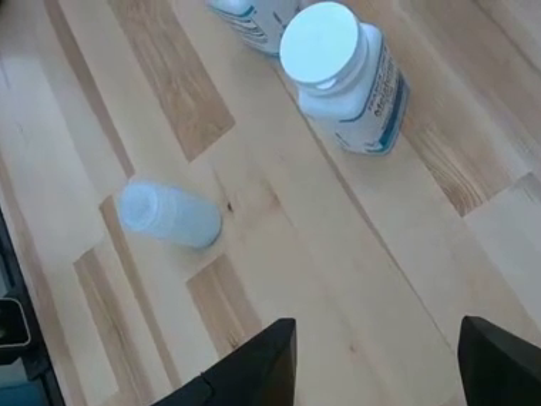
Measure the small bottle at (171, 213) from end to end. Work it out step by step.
Physical size: about 6.5 cm
Opposite edges: (118, 199), (220, 227)
Size in the image = sqrt((220 - 118)^2 + (227 - 199)^2) = 106 px
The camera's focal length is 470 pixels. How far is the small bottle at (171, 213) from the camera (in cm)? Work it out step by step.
Depth = focal length * physical size / size in the image = 470 * 6.5 / 106 = 28.8 cm
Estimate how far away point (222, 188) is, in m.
0.323
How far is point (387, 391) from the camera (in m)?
0.263
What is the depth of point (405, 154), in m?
0.275
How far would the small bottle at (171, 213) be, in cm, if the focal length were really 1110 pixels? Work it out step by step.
Depth = focal length * physical size / size in the image = 1110 * 6.5 / 106 = 68.1 cm
